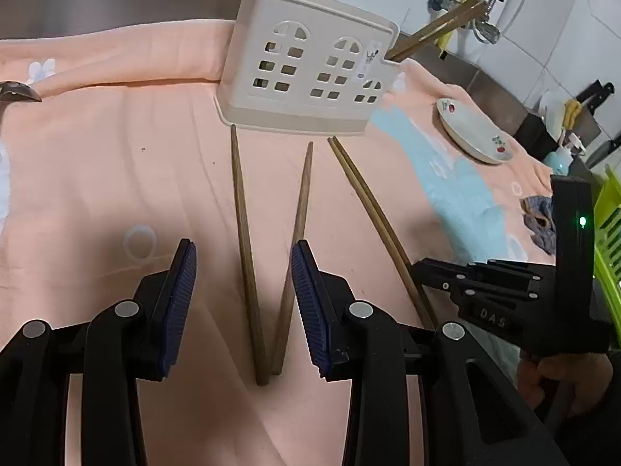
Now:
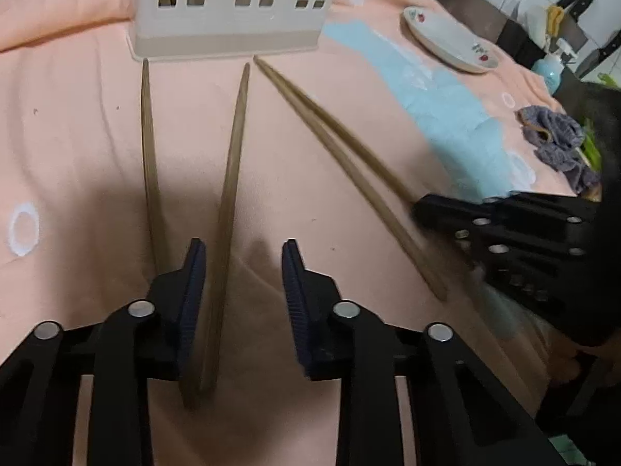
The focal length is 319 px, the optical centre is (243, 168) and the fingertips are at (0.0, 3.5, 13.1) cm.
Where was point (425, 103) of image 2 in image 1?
[443, 191]
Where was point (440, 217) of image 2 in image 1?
[431, 274]
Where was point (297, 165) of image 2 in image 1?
[348, 229]
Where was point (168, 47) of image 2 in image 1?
[252, 117]
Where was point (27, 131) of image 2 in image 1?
[137, 165]
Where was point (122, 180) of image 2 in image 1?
[223, 223]
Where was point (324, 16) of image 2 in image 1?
[373, 108]
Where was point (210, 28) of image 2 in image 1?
[287, 109]
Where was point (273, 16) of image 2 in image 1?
[335, 106]
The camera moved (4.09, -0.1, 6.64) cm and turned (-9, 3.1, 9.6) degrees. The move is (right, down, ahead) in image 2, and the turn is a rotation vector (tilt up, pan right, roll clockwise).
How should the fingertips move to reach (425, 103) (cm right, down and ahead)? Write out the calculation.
Same point in image 1: (443, 191)
Lens distortion: too large to triangulate
Depth by eye ≈ 29.0 cm
Right of the camera ≈ 19.0 cm
Down from the camera ≈ -6.8 cm
From the fingertips = (right, down, depth) - fingertips = (19.0, -6.8, 29.0) - (0.0, 3.5, 13.1) = (19.0, -10.3, 15.9) cm
Between the fingers? no
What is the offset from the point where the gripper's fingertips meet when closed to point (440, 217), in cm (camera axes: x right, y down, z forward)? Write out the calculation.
Same point in image 1: (431, 274)
Lens distortion: too large to triangulate
Depth by eye ≈ 16.0 cm
Right of the camera ≈ 11.6 cm
Down from the camera ≈ 2.9 cm
From the fingertips = (right, down, depth) - fingertips = (11.6, 2.9, 16.0) - (0.0, 3.5, 13.1) = (11.6, -0.6, 2.9) cm
Between the fingers? no
